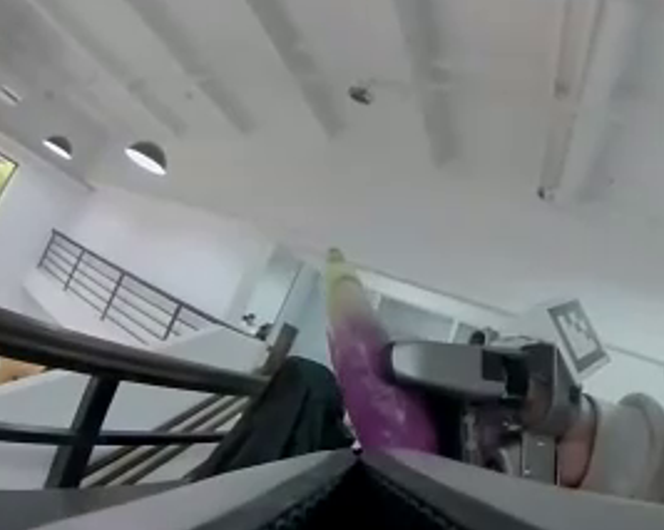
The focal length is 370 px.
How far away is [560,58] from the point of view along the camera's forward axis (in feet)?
6.528

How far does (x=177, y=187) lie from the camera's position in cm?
588.0

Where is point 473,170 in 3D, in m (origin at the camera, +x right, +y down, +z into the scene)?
(1.603, -1.084, 4.015)

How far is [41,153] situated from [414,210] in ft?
20.961

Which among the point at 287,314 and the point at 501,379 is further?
the point at 287,314

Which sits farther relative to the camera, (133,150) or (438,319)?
(438,319)

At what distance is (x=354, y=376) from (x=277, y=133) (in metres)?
5.489

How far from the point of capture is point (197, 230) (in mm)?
5534

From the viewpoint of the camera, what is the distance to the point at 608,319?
2.962 meters

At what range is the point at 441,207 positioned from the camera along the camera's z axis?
4.196 metres

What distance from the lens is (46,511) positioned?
1.643ft

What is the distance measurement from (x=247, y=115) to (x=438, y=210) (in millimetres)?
3034

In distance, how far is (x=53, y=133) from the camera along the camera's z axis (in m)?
5.617

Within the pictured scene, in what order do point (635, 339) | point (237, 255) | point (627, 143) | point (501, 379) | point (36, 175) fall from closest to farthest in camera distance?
1. point (501, 379)
2. point (627, 143)
3. point (635, 339)
4. point (237, 255)
5. point (36, 175)

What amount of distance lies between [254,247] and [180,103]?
2402 mm

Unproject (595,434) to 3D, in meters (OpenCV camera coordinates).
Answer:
(0.201, 0.132, 0.235)

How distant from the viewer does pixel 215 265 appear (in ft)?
17.212

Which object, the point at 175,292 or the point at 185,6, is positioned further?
the point at 175,292

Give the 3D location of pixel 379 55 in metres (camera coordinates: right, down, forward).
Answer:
(0.413, -1.922, 3.161)

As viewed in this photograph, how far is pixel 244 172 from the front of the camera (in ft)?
18.080

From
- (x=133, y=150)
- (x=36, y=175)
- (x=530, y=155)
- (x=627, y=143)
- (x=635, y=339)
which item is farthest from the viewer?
(x=36, y=175)

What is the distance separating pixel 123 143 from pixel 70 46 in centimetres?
228.9

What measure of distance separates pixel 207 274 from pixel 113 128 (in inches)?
133.02
